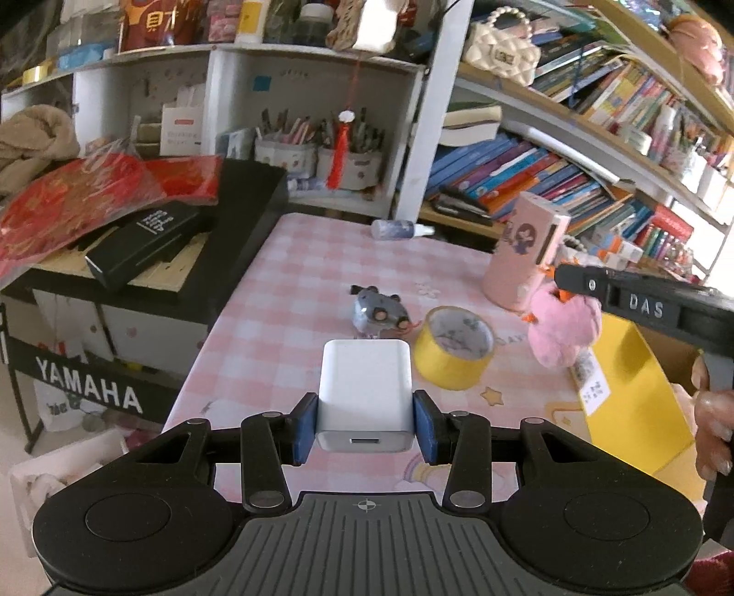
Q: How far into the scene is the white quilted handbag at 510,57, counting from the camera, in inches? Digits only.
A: 16.2
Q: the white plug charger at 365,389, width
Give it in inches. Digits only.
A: 1.5
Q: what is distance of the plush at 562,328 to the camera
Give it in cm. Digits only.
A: 21.2
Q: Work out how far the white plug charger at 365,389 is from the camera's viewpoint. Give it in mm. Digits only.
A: 137
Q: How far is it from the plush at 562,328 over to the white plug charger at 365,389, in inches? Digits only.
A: 6.2
